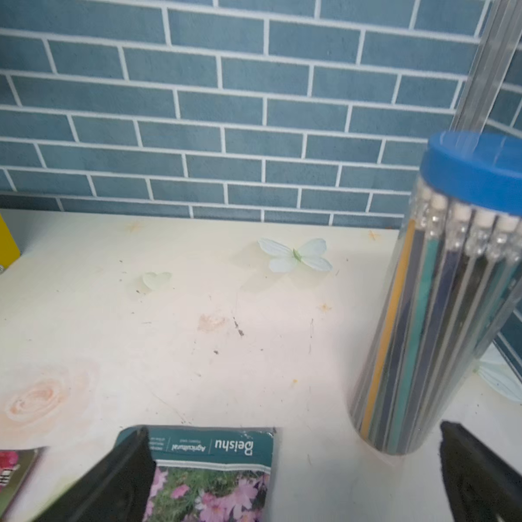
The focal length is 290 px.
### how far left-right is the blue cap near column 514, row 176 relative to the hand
0.083 m to the right

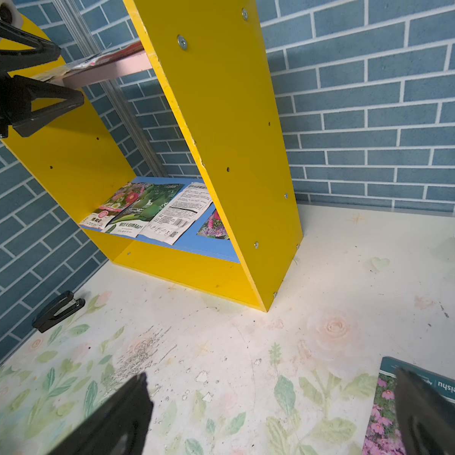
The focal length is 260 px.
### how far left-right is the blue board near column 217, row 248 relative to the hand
0.084 m to the left

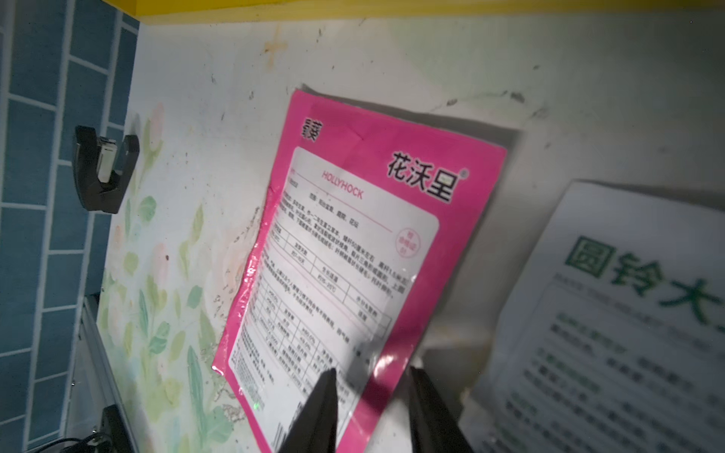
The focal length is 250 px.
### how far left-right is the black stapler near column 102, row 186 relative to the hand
0.303 m to the left

